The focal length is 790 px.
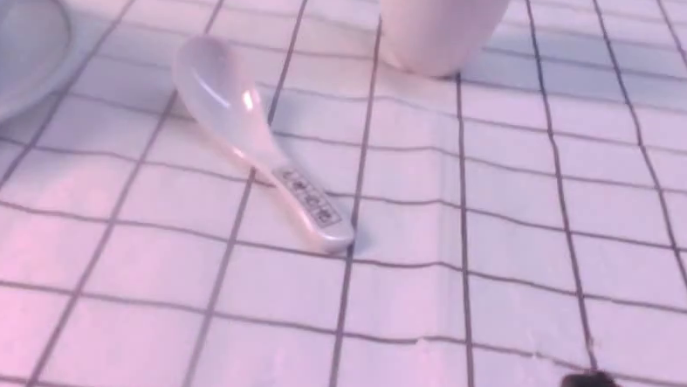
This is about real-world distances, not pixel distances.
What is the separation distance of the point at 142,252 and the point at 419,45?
193mm

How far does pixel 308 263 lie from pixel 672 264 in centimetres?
16.1

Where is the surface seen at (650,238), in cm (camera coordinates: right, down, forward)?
(14.0, 2.1, 35.4)

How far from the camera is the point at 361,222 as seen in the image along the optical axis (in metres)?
0.339

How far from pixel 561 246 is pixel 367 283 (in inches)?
3.64

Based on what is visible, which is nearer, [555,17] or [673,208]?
[673,208]

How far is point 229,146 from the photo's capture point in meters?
0.362

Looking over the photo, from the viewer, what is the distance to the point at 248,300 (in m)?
0.298

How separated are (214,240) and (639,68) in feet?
0.985

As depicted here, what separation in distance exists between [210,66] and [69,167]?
81mm

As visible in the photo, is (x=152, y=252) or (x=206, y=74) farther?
(x=206, y=74)

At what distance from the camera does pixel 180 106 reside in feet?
1.285

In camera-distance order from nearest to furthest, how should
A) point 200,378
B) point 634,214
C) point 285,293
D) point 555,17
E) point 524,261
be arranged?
1. point 200,378
2. point 285,293
3. point 524,261
4. point 634,214
5. point 555,17

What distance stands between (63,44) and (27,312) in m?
0.161

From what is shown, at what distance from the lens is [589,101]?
44.4 centimetres

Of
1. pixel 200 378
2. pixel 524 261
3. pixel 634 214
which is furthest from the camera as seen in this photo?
pixel 634 214

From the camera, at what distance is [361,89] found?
1.391 feet

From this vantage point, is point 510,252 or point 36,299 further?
point 510,252

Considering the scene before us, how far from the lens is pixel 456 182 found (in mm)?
370

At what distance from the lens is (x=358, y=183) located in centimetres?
36.0

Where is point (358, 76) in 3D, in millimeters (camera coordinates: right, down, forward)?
(8, -64, 433)

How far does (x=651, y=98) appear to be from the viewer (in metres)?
0.455

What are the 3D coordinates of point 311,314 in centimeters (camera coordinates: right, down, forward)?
(-1.2, 4.5, 29.5)
